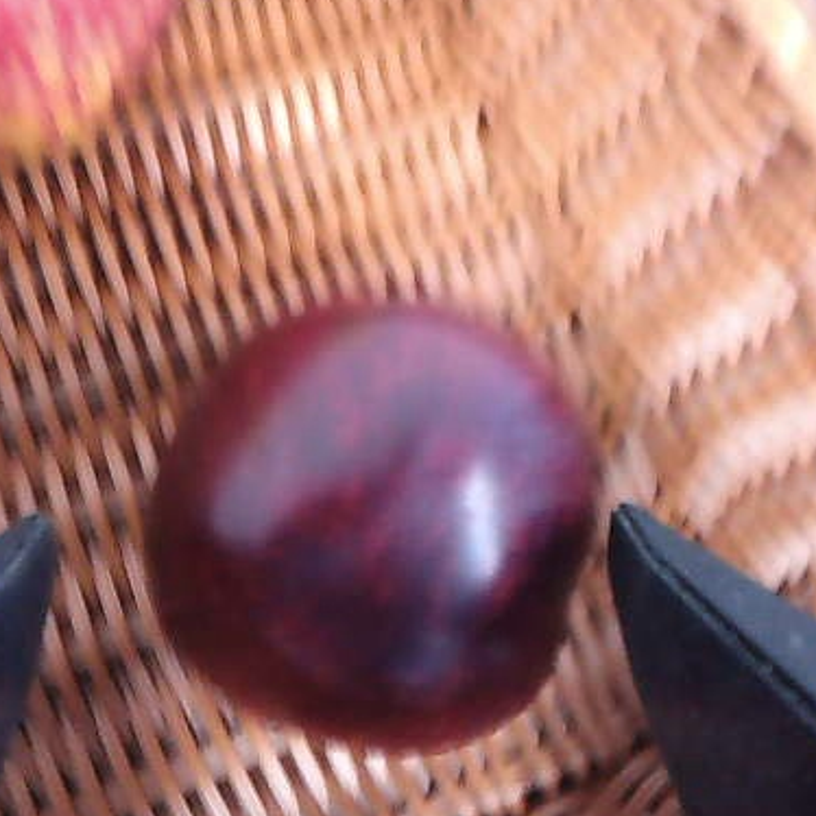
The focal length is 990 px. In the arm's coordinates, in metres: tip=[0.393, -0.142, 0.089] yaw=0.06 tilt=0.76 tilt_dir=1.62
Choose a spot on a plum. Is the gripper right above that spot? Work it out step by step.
Plum: pixel (372, 518)
Spot straight below the gripper: (343, 538)
Gap right in the image ≈ 0.003 m
Gap up in the image ≈ 0.002 m
Image right, in the arm's axes = (cos(yaw), sin(yaw)) = (cos(0.06), sin(0.06)) = (0.998, 0.060)
Image up, in the arm's axes = (-sin(yaw), cos(yaw)) = (-0.060, 0.998)
Move = gap right · image right + gap up · image up = 0.003 · (0.998, 0.060) + 0.002 · (-0.060, 0.998) = (0.003, 0.002) m
New position = tip + move = (0.393, -0.142) + (0.003, 0.002) = (0.396, -0.140) m
Length of the move = √(0.003² + 0.002²) = 0.004 m
Lined up (within 0.02 m)? 0.004 < 0.02, so yes
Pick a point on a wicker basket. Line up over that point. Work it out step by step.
Wicker basket: pixel (753, 280)
Spot straight below the gripper: (343, 538)
Gap right in the image ≈ 0.065 m
Gap up in the image ≈ 0.043 m
Image right, in the arm's axes = (cos(yaw), sin(yaw)) = (cos(0.06), sin(0.06)) = (0.998, 0.060)
Image up, in the arm's axes = (-sin(yaw), cos(yaw)) = (-0.060, 0.998)
Move = gap right · image right + gap up · image up = 0.065 · (0.998, 0.060) + 0.043 · (-0.060, 0.998) = (0.062, 0.047) m
New position = tip + move = (0.393, -0.142) + (0.062, 0.047) = (0.455, -0.095) m
Length of the move = √(0.062² + 0.047²) = 0.078 m
Lined up before moving (within 0.02 m)? 0.078 ≥ 0.02, so no
